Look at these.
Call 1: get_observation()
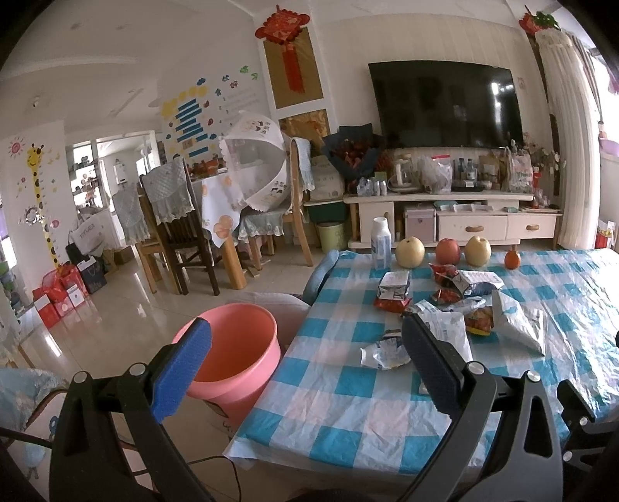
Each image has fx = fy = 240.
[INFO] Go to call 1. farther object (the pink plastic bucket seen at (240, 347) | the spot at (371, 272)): the spot at (371, 272)
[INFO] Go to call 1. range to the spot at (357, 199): 152 centimeters
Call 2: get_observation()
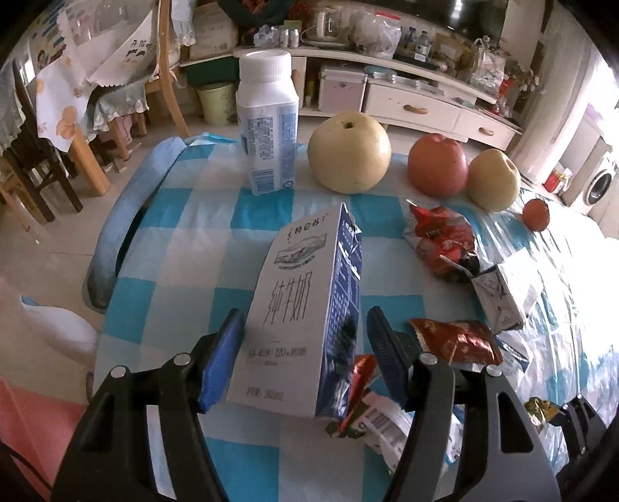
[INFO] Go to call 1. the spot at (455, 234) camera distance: 137 centimeters
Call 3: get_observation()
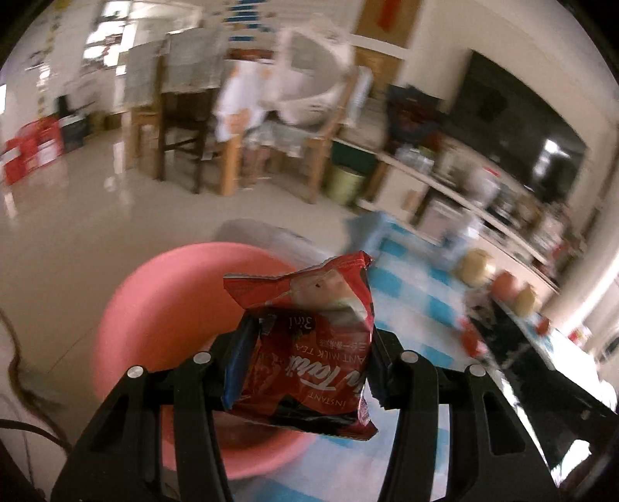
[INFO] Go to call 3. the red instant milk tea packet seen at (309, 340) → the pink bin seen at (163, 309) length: 20 centimeters
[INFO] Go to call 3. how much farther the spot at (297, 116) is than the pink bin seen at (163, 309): 88 centimeters
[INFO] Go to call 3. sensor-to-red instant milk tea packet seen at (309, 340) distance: 9 centimeters
